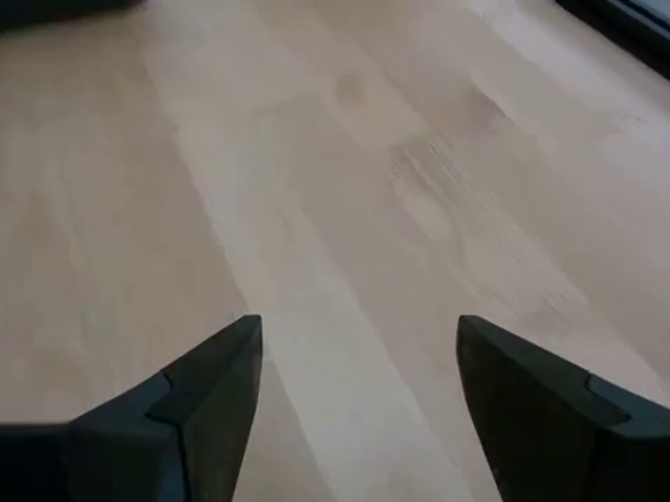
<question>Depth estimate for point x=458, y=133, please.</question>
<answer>About 27.0 centimetres</answer>
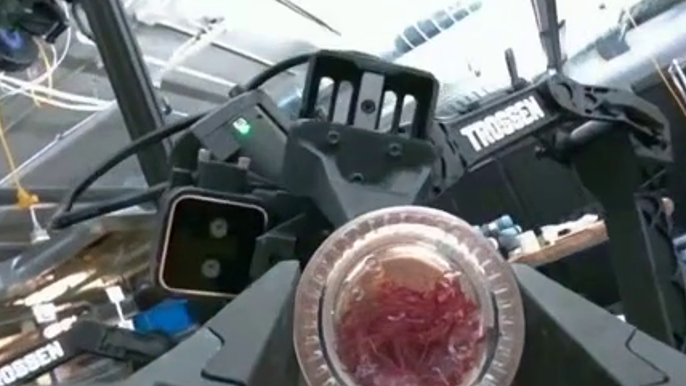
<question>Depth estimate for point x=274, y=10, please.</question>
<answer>About 370.0 centimetres</answer>
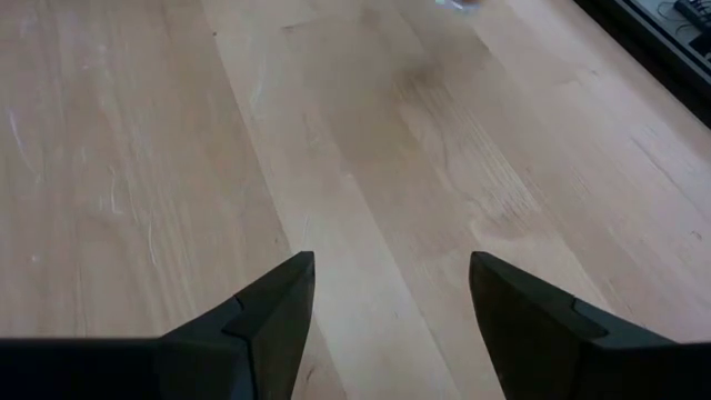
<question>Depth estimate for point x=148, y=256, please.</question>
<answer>About 17.2 centimetres</answer>
